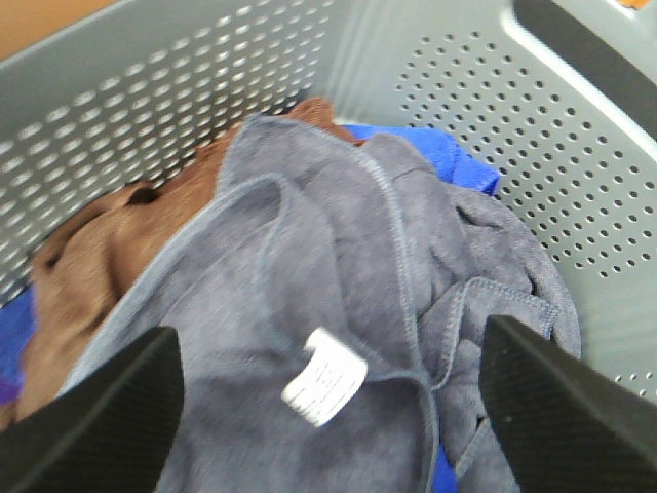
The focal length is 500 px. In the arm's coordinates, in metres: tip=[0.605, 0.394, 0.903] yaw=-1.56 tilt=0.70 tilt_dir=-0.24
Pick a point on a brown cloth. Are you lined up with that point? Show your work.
Brown cloth: at (92, 259)
Where the gripper would land if lowered vertically: (271, 369)
Error right in the picture ≈ -0.076 m
Error up in the picture ≈ 0.043 m
Picture right, in the arm's axes = (cos(yaw), sin(yaw)) = (cos(-1.56), sin(-1.56)) = (0.011, -1.000)
Picture up, in the arm's axes = (-sin(yaw), cos(yaw)) = (1.000, 0.011)
Move = error right · picture right + error up · picture up = -0.076 · (0.011, -1.000) + 0.043 · (1.000, 0.011) = (0.042, 0.076) m
New position = tip + move = (0.605, 0.394) + (0.042, 0.076) = (0.647, 0.470) m
Length of the move = √(0.042² + 0.076²) = 0.087 m
Lined up (within 0.02 m)? 0.087 ≥ 0.02, so no
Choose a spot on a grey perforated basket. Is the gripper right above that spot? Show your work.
Grey perforated basket: at (110, 103)
Where the gripper would land if lowered vertically: (271, 369)
Error right in the picture ≈ -0.070 m
Error up in the picture ≈ 0.093 m
Picture right, in the arm's axes = (cos(yaw), sin(yaw)) = (cos(-1.56), sin(-1.56)) = (0.011, -1.000)
Picture up, in the arm's axes = (-sin(yaw), cos(yaw)) = (1.000, 0.011)
Move = error right · picture right + error up · picture up = -0.070 · (0.011, -1.000) + 0.093 · (1.000, 0.011) = (0.092, 0.071) m
New position = tip + move = (0.605, 0.394) + (0.092, 0.071) = (0.697, 0.465) m
Length of the move = √(0.092² + 0.071²) = 0.116 m
Lined up (within 0.02 m)? 0.116 ≥ 0.02, so no
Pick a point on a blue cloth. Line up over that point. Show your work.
Blue cloth: at (457, 168)
Where the gripper would land if lowered vertically: (271, 369)
Error right in the picture ≈ 0.113 m
Error up in the picture ≈ 0.121 m
Picture right, in the arm's axes = (cos(yaw), sin(yaw)) = (cos(-1.56), sin(-1.56)) = (0.011, -1.000)
Picture up, in the arm's axes = (-sin(yaw), cos(yaw)) = (1.000, 0.011)
Move = error right · picture right + error up · picture up = 0.113 · (0.011, -1.000) + 0.121 · (1.000, 0.011) = (0.122, -0.112) m
New position = tip + move = (0.605, 0.394) + (0.122, -0.112) = (0.727, 0.282) m
Length of the move = √(0.122² + (-0.112)²) = 0.166 m
Lined up before moving (within 0.02 m)? 0.166 ≥ 0.02, so no
